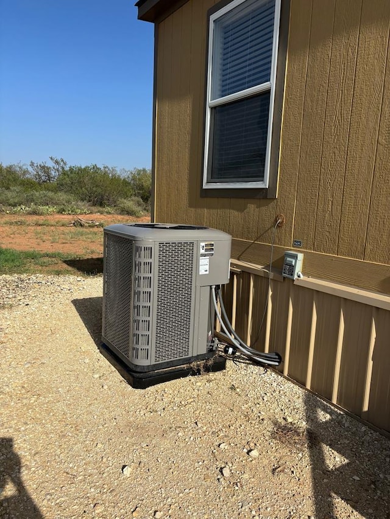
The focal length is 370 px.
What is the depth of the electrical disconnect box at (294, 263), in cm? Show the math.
Opposite edges: (293, 251), (293, 280)
True span ≈ 22.3 cm
Apparent span = 280 - 251 = 29 px
Distance from the camera = focal length × true span / apparent span = 370 × 22.3 / 29 = 284.5 cm
